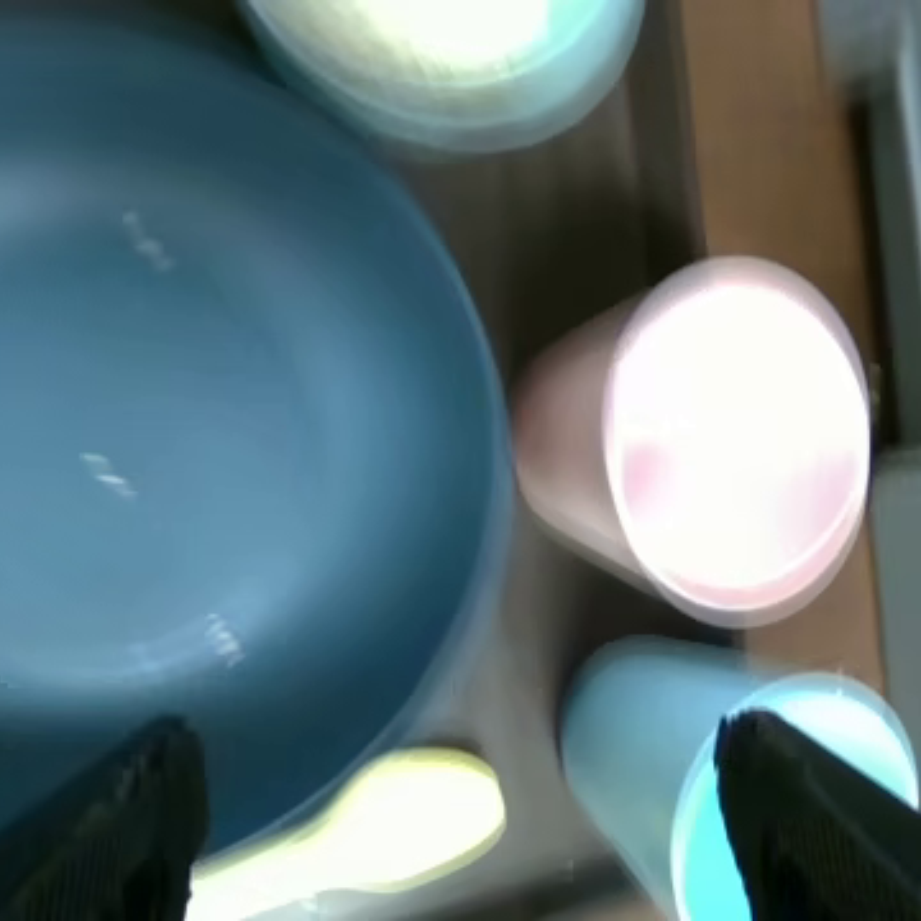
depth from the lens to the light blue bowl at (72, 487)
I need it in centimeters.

22.7

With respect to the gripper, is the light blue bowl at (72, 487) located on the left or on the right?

left

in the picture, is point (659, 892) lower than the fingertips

yes

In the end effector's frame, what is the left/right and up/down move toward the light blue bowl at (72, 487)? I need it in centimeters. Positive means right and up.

[-10.5, -3.4]

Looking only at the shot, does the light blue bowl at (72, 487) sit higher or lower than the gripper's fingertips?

higher

